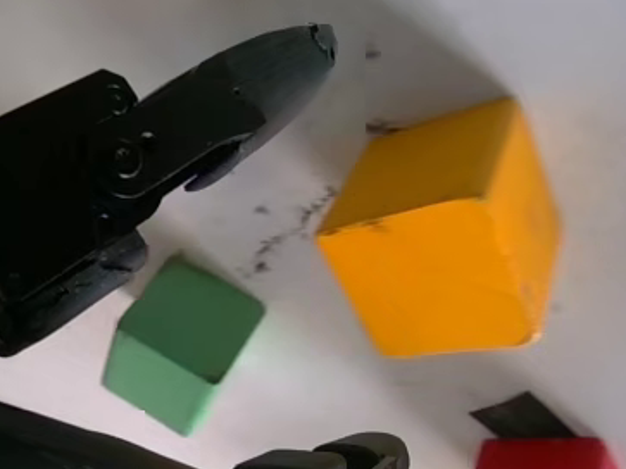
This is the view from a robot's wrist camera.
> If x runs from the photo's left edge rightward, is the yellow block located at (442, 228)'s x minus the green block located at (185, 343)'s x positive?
Yes
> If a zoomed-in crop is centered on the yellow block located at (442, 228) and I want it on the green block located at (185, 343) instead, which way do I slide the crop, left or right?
Left
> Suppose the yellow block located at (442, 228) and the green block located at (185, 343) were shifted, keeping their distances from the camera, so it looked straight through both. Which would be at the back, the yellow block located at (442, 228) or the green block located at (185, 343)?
The green block
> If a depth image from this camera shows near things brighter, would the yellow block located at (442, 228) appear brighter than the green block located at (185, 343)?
Yes
